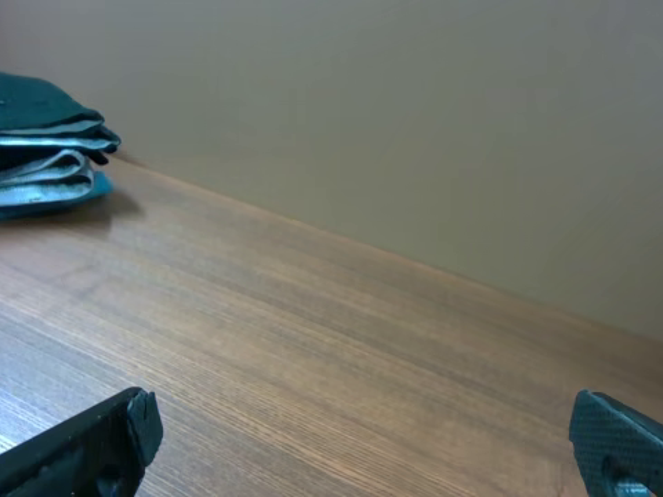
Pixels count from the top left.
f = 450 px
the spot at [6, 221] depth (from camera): 0.53 m
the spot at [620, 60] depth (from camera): 0.45 m
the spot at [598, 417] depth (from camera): 0.08 m
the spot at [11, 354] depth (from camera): 0.35 m
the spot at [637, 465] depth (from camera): 0.07 m
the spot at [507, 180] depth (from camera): 0.55 m
